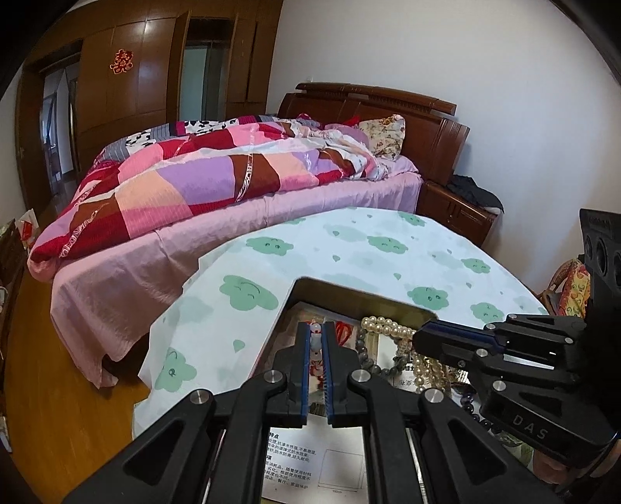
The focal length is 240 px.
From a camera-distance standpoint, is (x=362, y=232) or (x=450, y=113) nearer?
(x=362, y=232)

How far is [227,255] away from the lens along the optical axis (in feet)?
0.983

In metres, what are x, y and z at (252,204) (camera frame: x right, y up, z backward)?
(-0.206, 0.213, -0.771)

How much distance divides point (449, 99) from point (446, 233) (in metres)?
1.599

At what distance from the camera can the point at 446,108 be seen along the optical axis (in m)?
1.201

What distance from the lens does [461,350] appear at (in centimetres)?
11.1

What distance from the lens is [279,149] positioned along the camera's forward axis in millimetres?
985

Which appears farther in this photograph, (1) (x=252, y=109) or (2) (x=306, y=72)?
(1) (x=252, y=109)

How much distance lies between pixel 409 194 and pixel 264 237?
125.3 cm

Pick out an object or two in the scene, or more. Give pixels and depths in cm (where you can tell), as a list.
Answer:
- cloud-print desk (349, 240): 37.4 cm
- red-and-white bead bracelet (316, 341)
- open tin (349, 287)

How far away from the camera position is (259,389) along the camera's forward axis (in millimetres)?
72

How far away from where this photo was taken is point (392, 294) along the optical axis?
0.295 meters

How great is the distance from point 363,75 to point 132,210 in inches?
87.41

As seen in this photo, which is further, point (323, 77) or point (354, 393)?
point (323, 77)

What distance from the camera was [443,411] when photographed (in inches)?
2.21

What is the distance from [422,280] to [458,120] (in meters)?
1.709

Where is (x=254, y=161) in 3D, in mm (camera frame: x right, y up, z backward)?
(-217, 394, -812)

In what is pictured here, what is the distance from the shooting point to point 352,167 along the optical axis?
1.114 meters
